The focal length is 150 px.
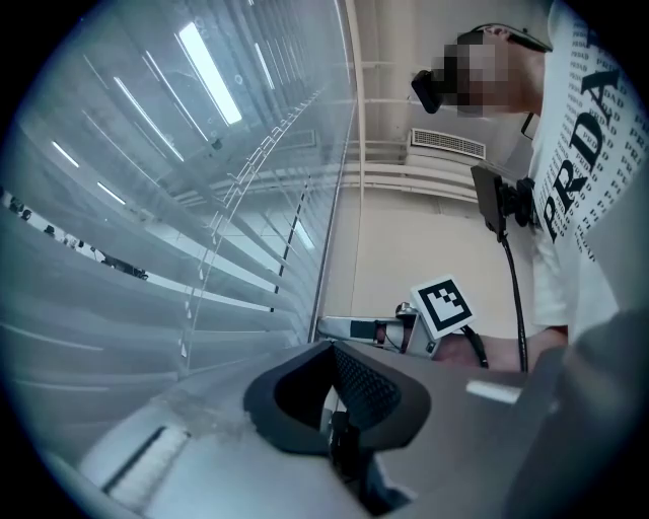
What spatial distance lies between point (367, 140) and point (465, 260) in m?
1.813

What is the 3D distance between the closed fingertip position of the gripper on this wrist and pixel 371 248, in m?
1.547

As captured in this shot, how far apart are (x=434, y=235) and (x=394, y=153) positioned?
109.0 cm

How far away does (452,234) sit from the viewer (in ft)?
5.111

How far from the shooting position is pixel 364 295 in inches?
55.51

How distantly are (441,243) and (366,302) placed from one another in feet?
3.680

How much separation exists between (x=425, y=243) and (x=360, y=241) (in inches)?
29.31

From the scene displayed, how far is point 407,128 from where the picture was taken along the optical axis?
1317 millimetres

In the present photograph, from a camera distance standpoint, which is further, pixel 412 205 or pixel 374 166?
pixel 412 205

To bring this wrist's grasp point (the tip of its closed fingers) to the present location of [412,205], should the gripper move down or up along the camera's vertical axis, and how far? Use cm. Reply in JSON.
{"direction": "up", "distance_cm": 77.8}

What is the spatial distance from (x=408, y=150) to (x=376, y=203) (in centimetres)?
72.2

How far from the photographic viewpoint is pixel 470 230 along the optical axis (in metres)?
1.547

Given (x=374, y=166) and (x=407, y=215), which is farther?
(x=407, y=215)

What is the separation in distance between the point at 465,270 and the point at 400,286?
2.782 feet

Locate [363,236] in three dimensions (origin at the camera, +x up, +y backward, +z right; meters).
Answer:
(0.266, -1.646, 0.381)

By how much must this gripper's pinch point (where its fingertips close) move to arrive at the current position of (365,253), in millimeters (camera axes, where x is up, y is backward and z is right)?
(126, -1455, 373)

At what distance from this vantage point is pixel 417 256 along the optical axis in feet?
4.916

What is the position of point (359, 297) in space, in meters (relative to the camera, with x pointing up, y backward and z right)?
(-0.347, -1.407, 0.288)

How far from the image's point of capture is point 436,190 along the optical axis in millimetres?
1472

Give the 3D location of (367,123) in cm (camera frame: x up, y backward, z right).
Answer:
(159.5, -138.8, 44.6)

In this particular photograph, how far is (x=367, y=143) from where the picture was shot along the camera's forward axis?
149.7 centimetres

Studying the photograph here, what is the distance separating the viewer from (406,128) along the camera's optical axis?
4.325 ft

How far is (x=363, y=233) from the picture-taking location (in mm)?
1662

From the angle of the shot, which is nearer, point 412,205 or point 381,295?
point 381,295
